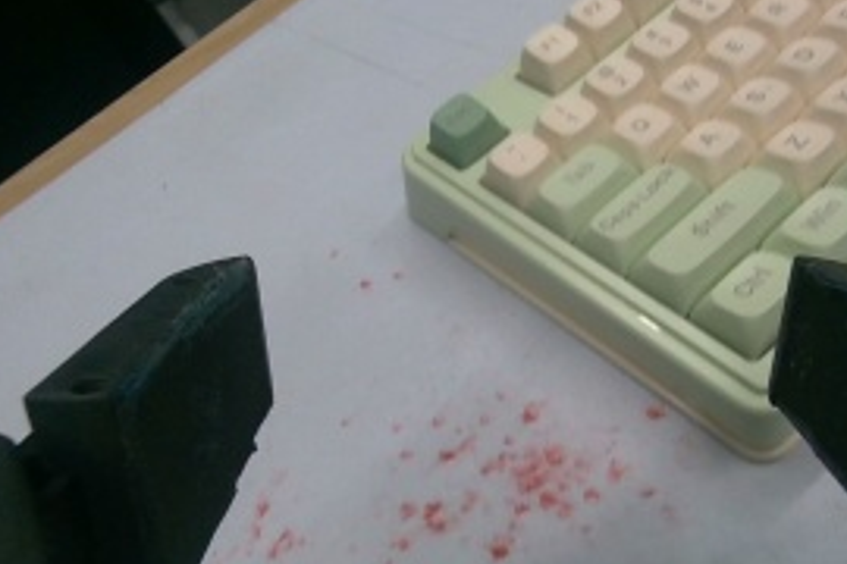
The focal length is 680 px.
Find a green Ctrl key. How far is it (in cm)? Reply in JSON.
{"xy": [468, 130], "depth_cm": 19.6}
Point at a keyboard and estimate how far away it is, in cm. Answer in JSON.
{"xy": [751, 114], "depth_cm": 17.3}
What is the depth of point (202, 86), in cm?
36.3
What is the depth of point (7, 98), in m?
1.42
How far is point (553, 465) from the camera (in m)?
0.17
